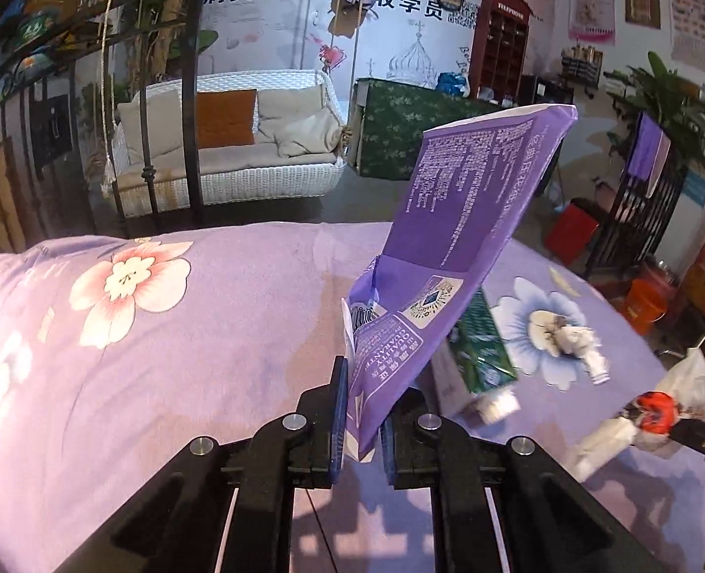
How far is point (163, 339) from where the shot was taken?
9.39 inches

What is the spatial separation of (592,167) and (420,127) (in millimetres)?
1639

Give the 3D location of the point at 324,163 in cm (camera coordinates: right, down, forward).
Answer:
(-12.4, -53.1, 122.8)

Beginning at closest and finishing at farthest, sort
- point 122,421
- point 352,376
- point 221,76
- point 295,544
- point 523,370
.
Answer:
1. point 352,376
2. point 295,544
3. point 122,421
4. point 523,370
5. point 221,76

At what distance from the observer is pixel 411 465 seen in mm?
63

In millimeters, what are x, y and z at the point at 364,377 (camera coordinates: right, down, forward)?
(4, 30, 96)

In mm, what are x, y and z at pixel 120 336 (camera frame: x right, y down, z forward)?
(-229, 48, 230)

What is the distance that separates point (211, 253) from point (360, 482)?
0.286m

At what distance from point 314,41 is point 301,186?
156.8 centimetres

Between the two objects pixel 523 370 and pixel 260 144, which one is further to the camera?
pixel 260 144

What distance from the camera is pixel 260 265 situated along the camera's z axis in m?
0.324

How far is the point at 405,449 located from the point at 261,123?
1.780 metres

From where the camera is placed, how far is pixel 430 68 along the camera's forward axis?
2.065 m

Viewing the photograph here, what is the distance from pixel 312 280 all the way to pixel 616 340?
0.404 m

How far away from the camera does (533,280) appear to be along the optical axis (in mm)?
353

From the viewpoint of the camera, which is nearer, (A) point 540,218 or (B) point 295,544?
(B) point 295,544

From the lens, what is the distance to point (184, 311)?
266 mm

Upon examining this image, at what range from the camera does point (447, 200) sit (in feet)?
0.302

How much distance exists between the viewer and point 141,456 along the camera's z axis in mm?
155

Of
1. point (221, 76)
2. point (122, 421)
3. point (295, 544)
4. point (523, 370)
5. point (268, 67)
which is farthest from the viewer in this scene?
point (268, 67)

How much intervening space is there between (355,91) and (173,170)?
1629 millimetres

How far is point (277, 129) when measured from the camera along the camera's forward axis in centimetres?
142.9
